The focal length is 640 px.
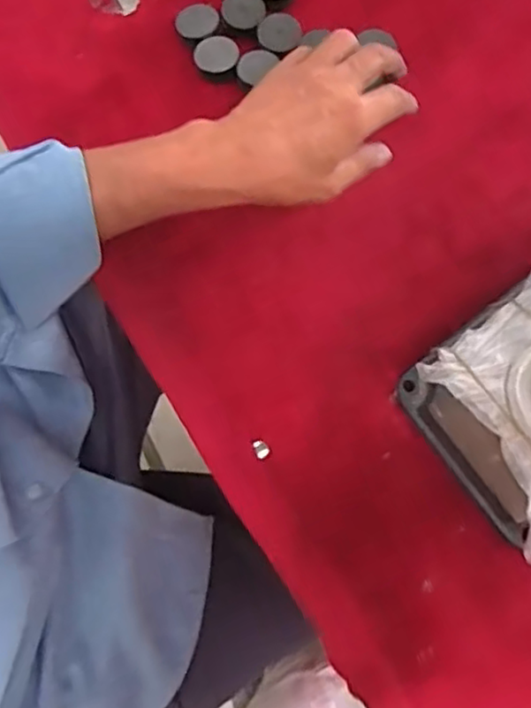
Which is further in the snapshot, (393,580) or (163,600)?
(163,600)

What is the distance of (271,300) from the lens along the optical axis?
0.423 metres

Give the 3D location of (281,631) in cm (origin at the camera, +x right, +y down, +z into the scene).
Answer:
(1.4, 21.8, 59.2)

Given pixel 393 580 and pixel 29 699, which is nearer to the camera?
pixel 393 580

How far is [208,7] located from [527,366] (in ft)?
1.093

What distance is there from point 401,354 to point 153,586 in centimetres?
27.2

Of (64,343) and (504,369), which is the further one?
(64,343)

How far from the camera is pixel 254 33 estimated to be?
43.8cm

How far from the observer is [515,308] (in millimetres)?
383

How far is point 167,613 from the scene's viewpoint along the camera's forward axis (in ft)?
1.754

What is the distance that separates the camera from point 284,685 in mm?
650

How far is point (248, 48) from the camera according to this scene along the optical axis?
1.436 ft

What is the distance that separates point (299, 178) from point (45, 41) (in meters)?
0.246

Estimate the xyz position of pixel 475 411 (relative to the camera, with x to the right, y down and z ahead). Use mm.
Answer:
(119, 27, 375)

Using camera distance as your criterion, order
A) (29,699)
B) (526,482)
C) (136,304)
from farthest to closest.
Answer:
(29,699) > (136,304) > (526,482)

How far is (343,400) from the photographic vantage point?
0.410 m

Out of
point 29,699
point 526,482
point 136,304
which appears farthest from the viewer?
point 29,699

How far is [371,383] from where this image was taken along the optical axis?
410 millimetres

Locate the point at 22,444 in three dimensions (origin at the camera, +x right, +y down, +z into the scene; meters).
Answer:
(-0.178, 0.059, 0.493)

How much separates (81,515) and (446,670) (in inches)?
10.74

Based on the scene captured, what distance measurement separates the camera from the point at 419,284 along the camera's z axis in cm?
42.4

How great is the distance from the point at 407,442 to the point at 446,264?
0.120 metres

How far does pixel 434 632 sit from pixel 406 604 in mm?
20
